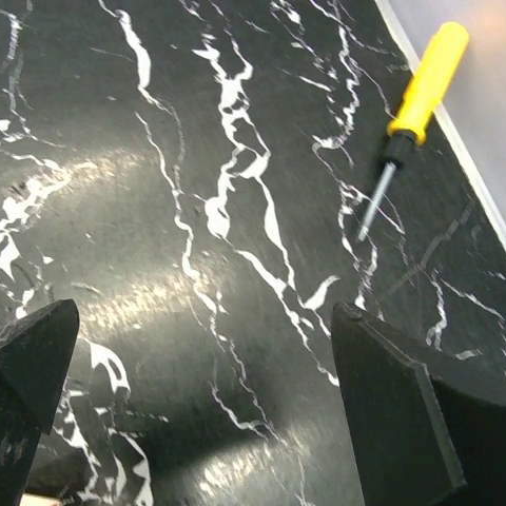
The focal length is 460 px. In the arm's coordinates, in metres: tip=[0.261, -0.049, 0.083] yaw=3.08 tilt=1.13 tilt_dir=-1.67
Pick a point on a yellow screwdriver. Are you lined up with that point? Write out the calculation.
Yellow screwdriver: pixel (445, 50)
Where the gripper would land, going straight down: (193, 333)
Gap right in the image ≈ 0.140 m
Gap up in the image ≈ 0.155 m
Image right, in the arm's axes = (cos(yaw), sin(yaw)) = (cos(3.08), sin(3.08)) = (-0.998, 0.062)
Image up, in the arm's axes = (-sin(yaw), cos(yaw)) = (-0.062, -0.998)
Move = gap right × image right + gap up × image up = 0.140 × (-0.998, 0.062) + 0.155 × (-0.062, -0.998) = (-0.149, -0.146) m
Target = tip + move = (0.261, -0.049) + (-0.149, -0.146) = (0.112, -0.195) m
Length of the move = √((-0.149)² + (-0.146)²) = 0.209 m
Lined up (within 0.02 m)? 0.209 ≥ 0.02, so no
